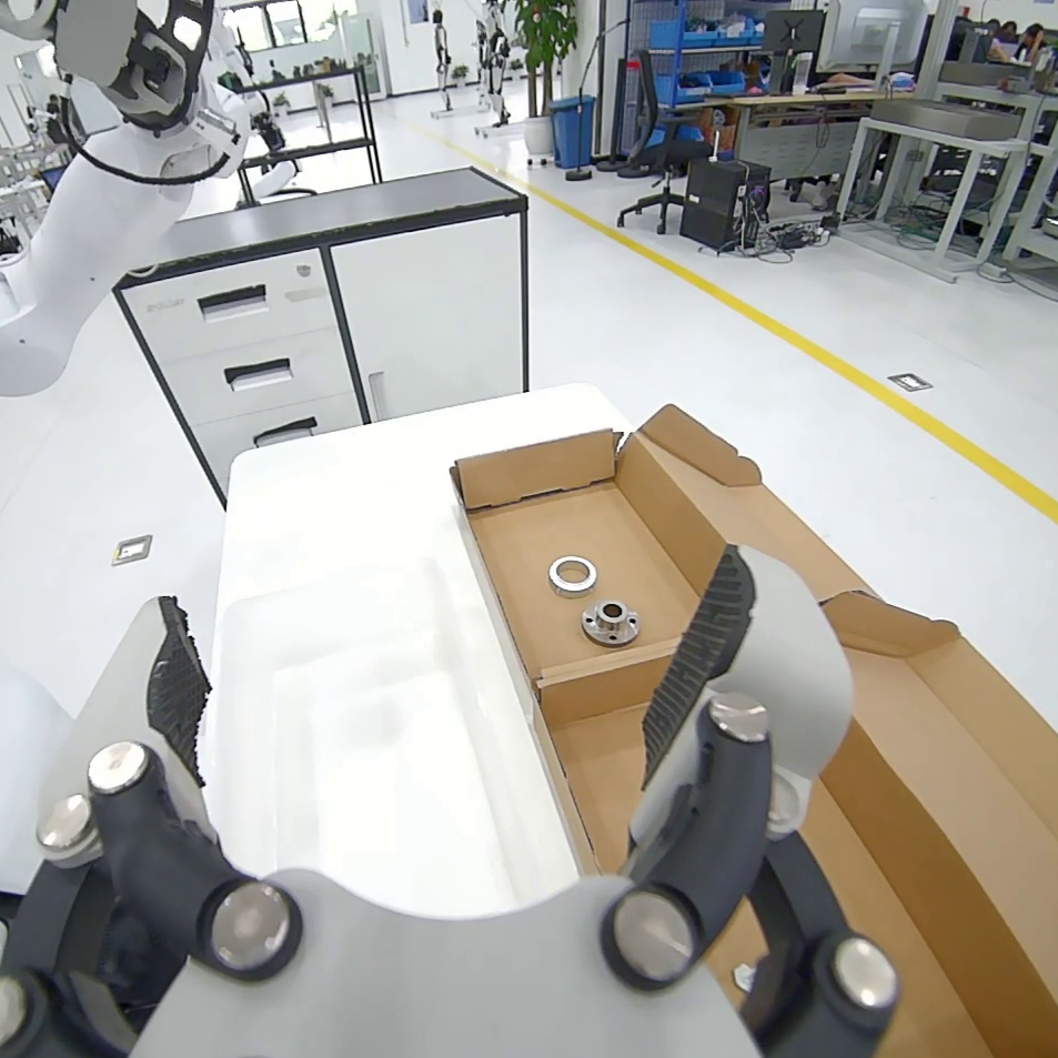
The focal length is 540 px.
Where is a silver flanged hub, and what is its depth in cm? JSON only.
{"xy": [611, 624], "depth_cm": 51.9}
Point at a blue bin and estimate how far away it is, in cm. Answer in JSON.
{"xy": [571, 128], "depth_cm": 445.9}
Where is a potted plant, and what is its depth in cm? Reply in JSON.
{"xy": [546, 26], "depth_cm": 436.6}
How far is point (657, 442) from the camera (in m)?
0.68
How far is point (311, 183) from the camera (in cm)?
380.8
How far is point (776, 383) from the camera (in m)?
2.08
